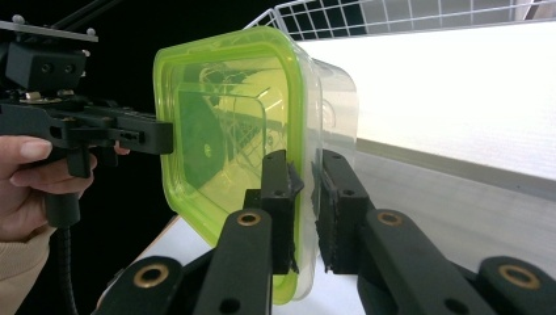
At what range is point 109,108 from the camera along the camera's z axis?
0.780ft

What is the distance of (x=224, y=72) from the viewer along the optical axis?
0.183 meters

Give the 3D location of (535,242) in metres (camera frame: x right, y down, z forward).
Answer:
(0.249, 0.082, 0.274)

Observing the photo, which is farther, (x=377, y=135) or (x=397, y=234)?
(x=377, y=135)

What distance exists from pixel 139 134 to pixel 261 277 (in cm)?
19.2

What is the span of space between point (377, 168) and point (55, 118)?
378 millimetres

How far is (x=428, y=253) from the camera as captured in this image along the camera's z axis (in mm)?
57

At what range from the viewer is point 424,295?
46mm

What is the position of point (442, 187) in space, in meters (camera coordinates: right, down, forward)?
(0.206, 0.037, 0.354)

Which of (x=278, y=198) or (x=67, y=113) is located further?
(x=67, y=113)

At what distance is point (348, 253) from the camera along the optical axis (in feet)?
0.246

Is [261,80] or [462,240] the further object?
[462,240]

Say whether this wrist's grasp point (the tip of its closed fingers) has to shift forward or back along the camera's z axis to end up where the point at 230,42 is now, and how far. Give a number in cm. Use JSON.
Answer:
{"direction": "forward", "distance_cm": 2.9}

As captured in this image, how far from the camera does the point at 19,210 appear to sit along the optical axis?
0.243 metres

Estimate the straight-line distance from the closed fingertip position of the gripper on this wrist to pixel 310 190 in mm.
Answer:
16

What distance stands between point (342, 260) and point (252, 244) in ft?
0.094

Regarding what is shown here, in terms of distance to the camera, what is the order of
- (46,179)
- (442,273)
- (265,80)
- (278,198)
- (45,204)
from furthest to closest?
(45,204), (46,179), (265,80), (278,198), (442,273)

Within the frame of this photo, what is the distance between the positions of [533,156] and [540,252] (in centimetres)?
12.4

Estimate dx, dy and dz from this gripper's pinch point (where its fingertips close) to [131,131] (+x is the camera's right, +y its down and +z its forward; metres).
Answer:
(-0.117, -0.025, 0.099)

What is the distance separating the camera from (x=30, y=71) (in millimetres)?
199

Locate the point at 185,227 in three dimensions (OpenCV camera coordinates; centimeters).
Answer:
(-17.3, 13.3, 53.6)

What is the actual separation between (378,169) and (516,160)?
6.29 inches

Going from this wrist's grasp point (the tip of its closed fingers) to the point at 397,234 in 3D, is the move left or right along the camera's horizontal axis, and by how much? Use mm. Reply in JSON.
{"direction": "right", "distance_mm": 18}

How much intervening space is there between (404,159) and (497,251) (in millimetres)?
161

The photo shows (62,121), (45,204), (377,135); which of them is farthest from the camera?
(377,135)

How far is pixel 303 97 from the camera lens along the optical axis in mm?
93

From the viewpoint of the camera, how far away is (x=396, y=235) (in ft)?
0.204
